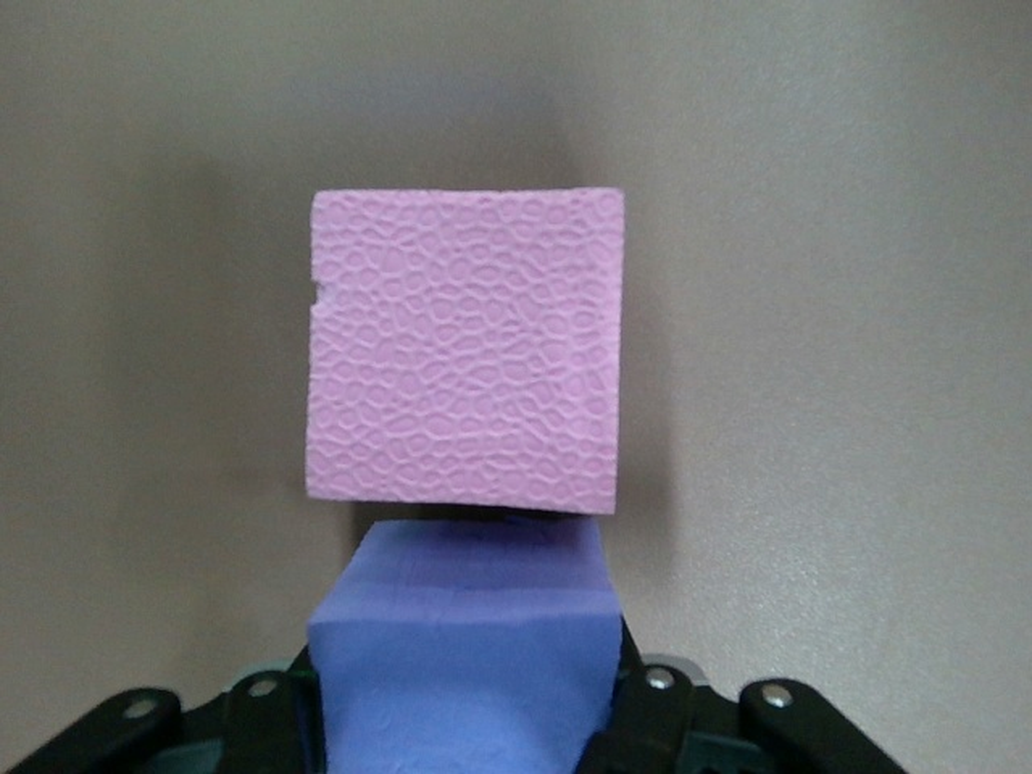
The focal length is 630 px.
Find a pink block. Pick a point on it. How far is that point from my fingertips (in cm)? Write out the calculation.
Where the fingertips would meet: pixel (478, 616), depth ~ 16.4 cm
Pink block: pixel (466, 347), depth ~ 11.8 cm
Forward = object depth - fingertip depth = 11.8 - 16.4 = -4.6 cm
Right of the fingertips ~ 0.1 cm
Down from the fingertips ~ -6.8 cm
Straight-line distance = sqrt(forward**2 + right**2 + down**2) = sqrt((-4.6)**2 + 0.1**2 + (-6.8)**2) = 8.2 cm
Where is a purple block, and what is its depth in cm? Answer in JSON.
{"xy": [466, 653], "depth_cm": 11.8}
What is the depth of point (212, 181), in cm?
19.3
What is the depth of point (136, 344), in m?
0.197
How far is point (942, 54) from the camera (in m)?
0.163
